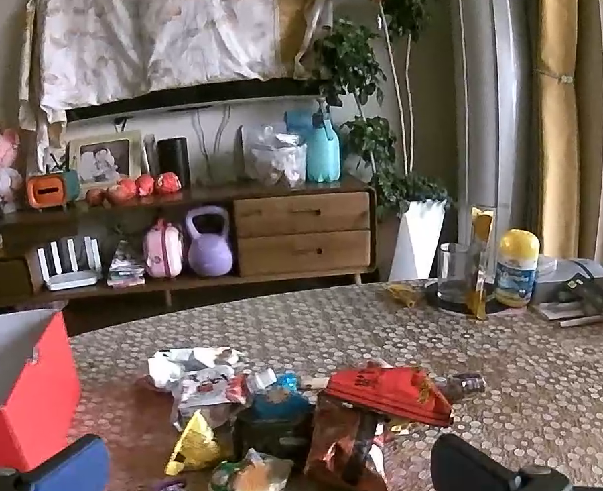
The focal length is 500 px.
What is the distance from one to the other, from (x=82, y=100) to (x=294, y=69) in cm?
88.3

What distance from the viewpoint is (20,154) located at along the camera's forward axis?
77.24 inches

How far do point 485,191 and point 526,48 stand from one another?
600 mm

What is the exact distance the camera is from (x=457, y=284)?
0.738 metres

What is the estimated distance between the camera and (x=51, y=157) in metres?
1.899

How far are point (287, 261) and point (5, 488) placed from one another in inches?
72.06

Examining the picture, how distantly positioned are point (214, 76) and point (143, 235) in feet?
2.357

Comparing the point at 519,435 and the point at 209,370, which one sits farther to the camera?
the point at 209,370

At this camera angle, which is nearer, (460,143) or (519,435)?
(519,435)

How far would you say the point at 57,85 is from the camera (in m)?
1.815

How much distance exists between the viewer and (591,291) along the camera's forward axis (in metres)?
0.700

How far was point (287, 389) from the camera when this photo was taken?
0.476 meters

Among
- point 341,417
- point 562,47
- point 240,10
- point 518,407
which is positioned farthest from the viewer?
point 240,10

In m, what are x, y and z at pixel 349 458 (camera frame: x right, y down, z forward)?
(0.038, 0.161, 0.357)

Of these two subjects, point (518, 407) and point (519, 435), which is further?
point (518, 407)

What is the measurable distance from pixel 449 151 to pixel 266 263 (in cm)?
89.9

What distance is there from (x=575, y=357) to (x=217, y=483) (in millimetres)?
474

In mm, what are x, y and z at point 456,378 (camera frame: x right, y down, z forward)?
(163, 134, 493)

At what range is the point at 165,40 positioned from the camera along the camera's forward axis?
1.814 meters

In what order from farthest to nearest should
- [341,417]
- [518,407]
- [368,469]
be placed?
1. [518,407]
2. [341,417]
3. [368,469]

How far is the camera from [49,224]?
1.898m

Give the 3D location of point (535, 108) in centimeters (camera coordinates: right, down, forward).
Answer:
(88.4, -54.3, 171.3)

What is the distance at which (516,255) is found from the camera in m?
0.694
